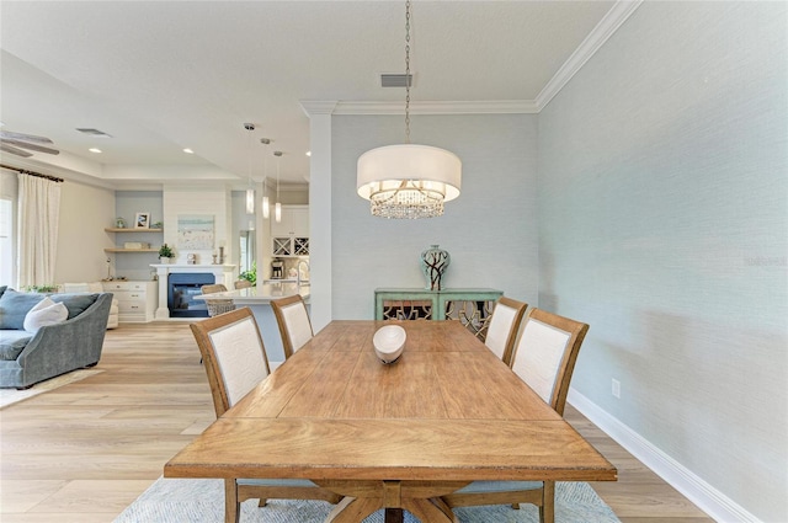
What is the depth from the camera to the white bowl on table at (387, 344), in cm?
152.7
